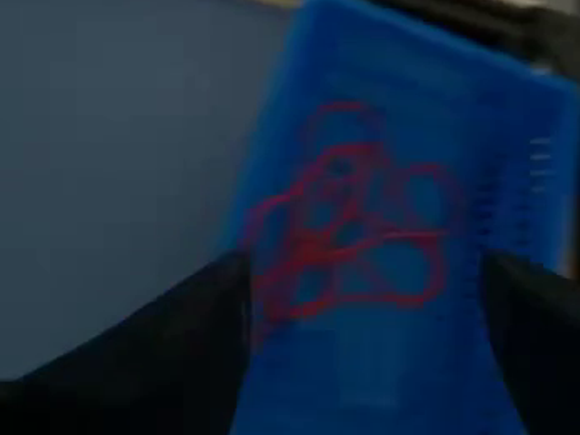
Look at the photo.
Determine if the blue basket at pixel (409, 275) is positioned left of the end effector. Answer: No
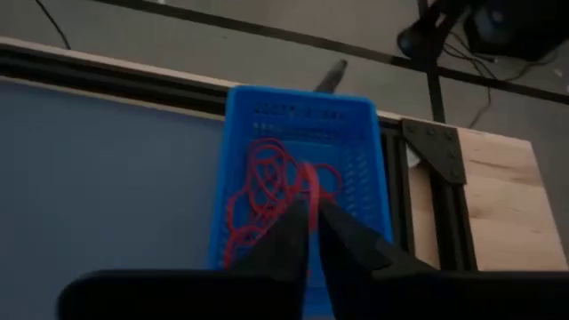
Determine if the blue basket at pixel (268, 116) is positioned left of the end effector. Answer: Yes
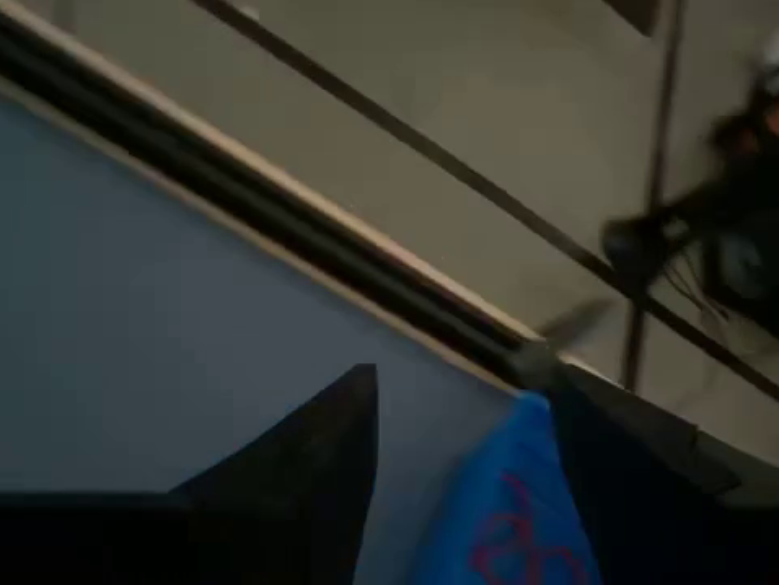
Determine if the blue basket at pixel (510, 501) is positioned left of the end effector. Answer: No
